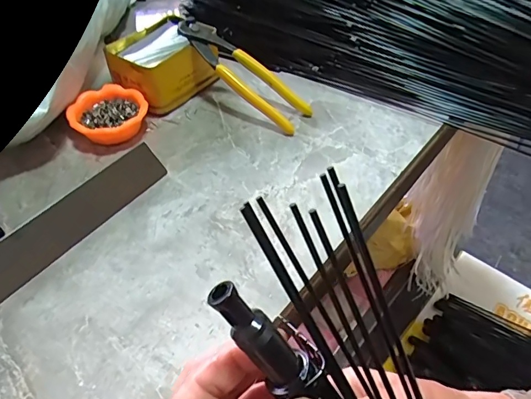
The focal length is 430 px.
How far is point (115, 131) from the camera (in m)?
0.425
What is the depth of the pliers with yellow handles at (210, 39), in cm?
46.1
